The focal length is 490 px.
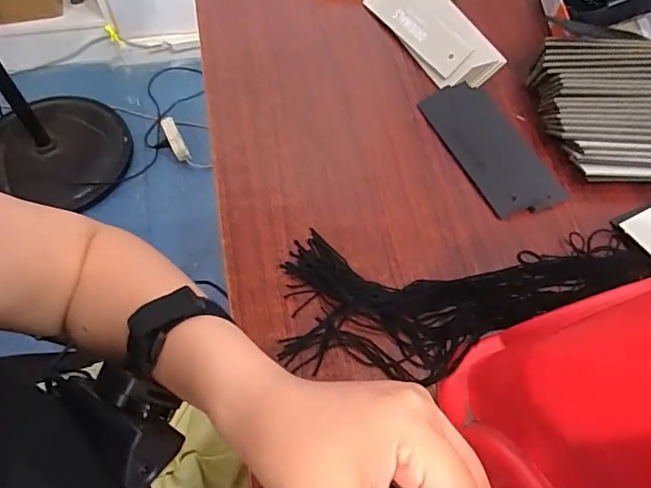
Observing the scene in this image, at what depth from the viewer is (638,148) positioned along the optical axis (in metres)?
0.397

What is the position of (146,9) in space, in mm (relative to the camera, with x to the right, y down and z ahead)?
(-522, -684, 1454)

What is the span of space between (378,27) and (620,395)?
15.70 inches

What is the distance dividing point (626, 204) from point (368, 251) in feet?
0.684

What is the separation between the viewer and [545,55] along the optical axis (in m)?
0.412

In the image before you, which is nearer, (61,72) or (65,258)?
(65,258)

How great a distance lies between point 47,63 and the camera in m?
1.486

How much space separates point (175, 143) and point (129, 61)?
400mm

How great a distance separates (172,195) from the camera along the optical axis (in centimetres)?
130.4

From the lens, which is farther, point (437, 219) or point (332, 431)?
point (437, 219)

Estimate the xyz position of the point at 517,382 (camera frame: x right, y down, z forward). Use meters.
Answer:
(0.103, 0.074, 0.263)

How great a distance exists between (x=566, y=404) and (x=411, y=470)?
0.097 meters

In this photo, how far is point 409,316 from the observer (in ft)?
1.074

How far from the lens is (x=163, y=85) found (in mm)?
1474

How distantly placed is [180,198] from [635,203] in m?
1.112

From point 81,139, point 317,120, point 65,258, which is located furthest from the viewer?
point 81,139

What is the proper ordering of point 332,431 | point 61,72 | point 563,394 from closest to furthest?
point 332,431, point 563,394, point 61,72

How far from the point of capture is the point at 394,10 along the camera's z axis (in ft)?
1.531

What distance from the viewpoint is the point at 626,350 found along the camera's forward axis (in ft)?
0.647

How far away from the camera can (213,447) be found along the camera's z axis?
1.472ft

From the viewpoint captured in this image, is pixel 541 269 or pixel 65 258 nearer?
pixel 65 258

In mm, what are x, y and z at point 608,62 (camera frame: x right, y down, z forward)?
(233, -150, 415)

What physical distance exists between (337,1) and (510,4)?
174mm
